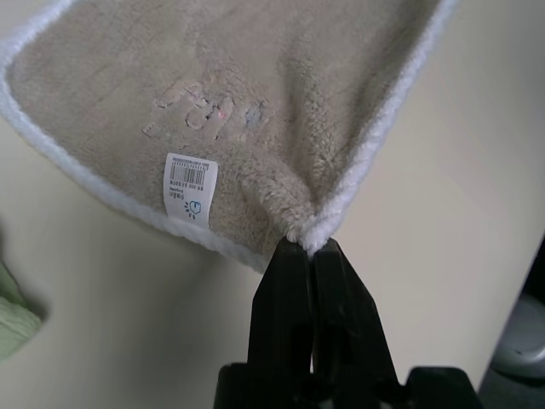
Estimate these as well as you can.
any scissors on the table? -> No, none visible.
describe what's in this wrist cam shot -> A black gripper is at the edge of a fuzzy grayish-brown cloth with white trim on a pale surface, with part of a light green item at the left edge.
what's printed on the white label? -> It has a barcode, small dark text and a little blue logo.
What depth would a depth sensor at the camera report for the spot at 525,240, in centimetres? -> 25.1 cm
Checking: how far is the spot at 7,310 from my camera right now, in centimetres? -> 16.7 cm
